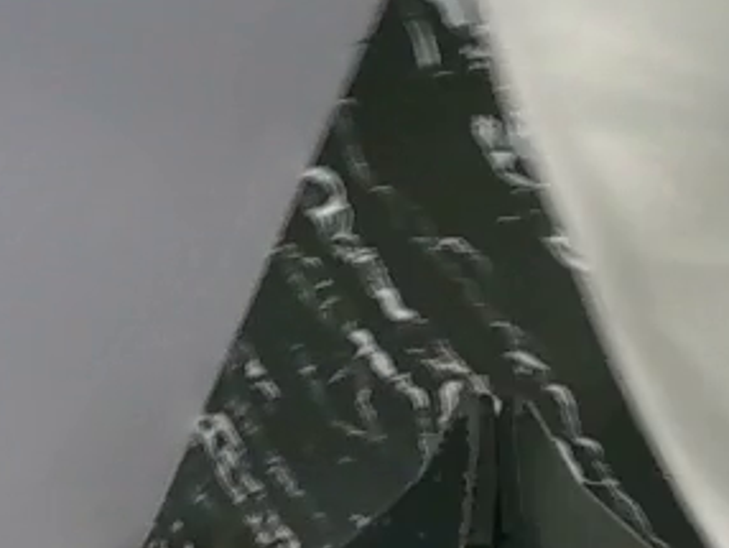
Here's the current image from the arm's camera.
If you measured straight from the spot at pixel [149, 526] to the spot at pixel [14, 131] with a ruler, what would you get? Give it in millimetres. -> approximately 441 mm
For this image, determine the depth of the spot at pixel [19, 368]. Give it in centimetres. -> approximately 48.2 cm
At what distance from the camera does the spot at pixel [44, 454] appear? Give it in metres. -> approximately 0.565 m
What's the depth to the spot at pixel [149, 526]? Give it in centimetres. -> approximately 73.9 cm
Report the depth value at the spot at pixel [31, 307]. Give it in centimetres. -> approximately 45.1 cm
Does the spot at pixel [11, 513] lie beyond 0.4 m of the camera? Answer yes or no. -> yes
